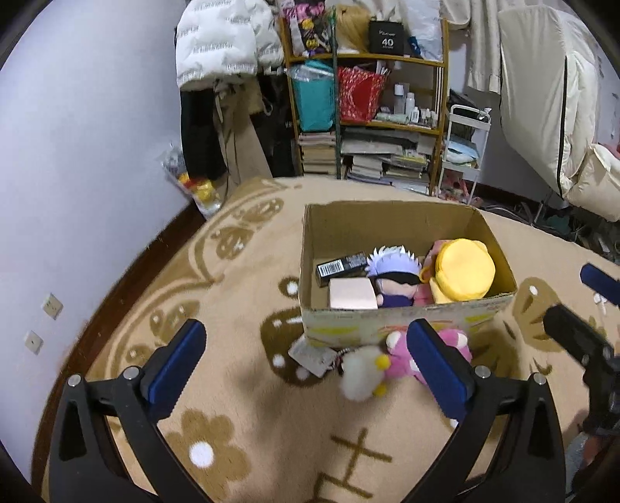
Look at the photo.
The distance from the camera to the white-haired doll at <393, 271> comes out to 287 mm.
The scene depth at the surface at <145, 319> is 332 mm.
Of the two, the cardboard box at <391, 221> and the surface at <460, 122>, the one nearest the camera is the cardboard box at <391, 221>.
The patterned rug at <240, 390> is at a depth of 247 mm.
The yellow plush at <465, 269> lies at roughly 223 mm from the camera.
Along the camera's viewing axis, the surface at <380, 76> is 761 mm out.
